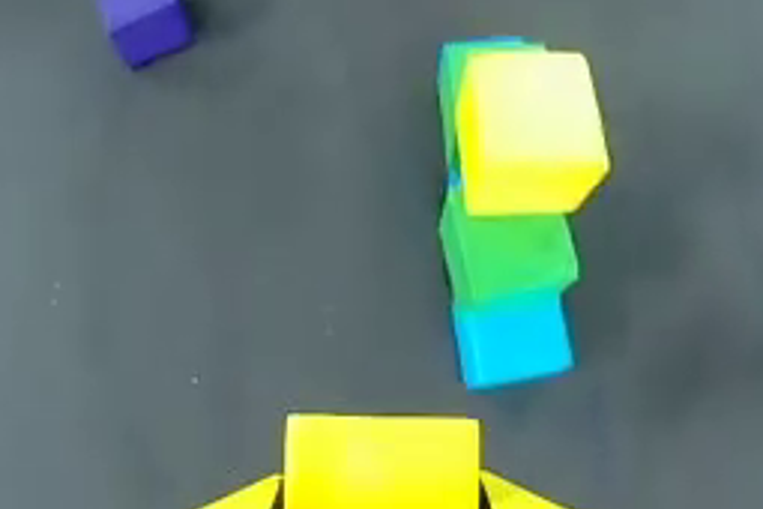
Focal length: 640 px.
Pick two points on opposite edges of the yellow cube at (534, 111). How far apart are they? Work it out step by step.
Physical span ≈ 4.0 cm
Edge pixels: (534, 52), (534, 214)
Span in pixels = 214 - 52 = 162 px
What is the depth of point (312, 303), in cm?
21.6
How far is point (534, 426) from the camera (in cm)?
20.7
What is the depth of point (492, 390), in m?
0.210
